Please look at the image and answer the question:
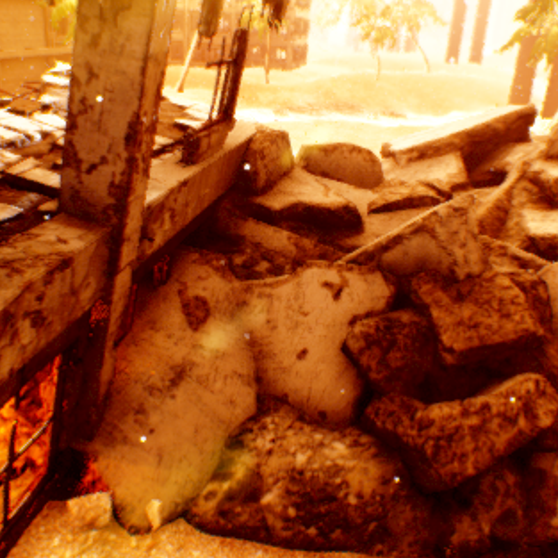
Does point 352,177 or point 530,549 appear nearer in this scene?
point 530,549

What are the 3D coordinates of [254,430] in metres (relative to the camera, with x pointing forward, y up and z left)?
(6.06, -1.52, 0.26)

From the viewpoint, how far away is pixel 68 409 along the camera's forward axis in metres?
5.36

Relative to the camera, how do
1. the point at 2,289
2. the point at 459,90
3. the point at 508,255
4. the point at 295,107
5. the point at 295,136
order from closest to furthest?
the point at 2,289 → the point at 508,255 → the point at 295,136 → the point at 295,107 → the point at 459,90

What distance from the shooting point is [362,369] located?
619cm

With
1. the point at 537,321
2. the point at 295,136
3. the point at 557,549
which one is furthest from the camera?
the point at 295,136

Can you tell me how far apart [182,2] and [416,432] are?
59.3 meters

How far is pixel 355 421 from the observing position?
20.0ft

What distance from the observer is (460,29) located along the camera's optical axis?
66.1 m

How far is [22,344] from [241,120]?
248 inches

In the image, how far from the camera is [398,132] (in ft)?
154

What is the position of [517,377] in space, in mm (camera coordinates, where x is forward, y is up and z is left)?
(5562, -898, -2270)

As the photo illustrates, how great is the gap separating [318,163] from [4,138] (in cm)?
555

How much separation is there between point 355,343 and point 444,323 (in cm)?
95

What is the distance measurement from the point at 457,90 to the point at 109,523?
5997cm

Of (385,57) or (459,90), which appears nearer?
(459,90)

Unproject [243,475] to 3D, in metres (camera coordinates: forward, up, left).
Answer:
(5.70, -1.85, 0.34)

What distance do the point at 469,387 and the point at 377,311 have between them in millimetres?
1236

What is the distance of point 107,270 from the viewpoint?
4847mm

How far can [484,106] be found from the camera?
5560 cm

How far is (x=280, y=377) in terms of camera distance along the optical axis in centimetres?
657

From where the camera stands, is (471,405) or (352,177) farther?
(352,177)

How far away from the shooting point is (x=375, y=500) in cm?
534
